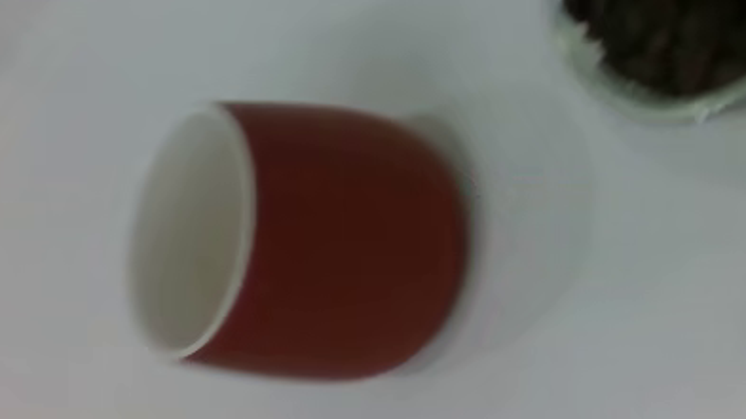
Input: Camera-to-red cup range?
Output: about 34.0 centimetres
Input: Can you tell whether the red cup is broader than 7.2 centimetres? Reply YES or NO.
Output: YES
